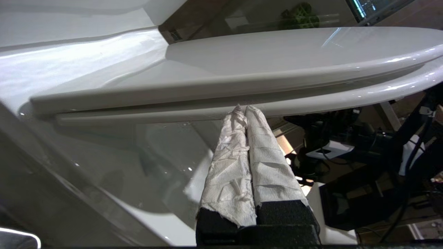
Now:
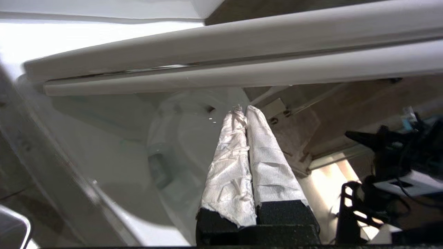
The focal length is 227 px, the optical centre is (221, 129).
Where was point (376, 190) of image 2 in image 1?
[307, 158]
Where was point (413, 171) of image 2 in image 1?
[330, 141]
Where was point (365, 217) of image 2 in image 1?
[301, 179]
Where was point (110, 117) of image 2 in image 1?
[101, 131]
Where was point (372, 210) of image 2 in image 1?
[306, 173]
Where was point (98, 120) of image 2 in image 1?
[92, 136]
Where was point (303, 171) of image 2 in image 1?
hidden
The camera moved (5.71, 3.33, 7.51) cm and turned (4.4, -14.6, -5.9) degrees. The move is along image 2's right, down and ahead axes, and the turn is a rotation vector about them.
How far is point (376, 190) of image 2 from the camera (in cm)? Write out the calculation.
Same point in image 1: (307, 158)
Lens distortion: small
Corrected for the turn = (307, 158) rotated by (-4.4, 14.6, 5.9) degrees = (379, 195)
Shift in y = 195 - 190 = 5 px, too small to triangulate
Depth ≈ 57.7 cm
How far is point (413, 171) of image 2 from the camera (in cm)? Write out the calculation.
Same point in image 1: (330, 141)
Lens distortion: small
Corrected for the turn = (330, 141) rotated by (-4.4, 14.6, 5.9) degrees = (411, 179)
Shift in y = 179 - 171 = 8 px, too small to triangulate
Depth ≈ 50.8 cm
